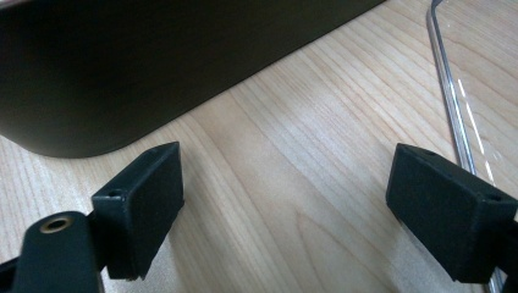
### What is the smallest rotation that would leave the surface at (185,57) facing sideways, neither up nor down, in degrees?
1°

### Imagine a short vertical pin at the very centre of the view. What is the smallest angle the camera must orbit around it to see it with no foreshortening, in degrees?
62°

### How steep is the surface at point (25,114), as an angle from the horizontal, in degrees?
89°

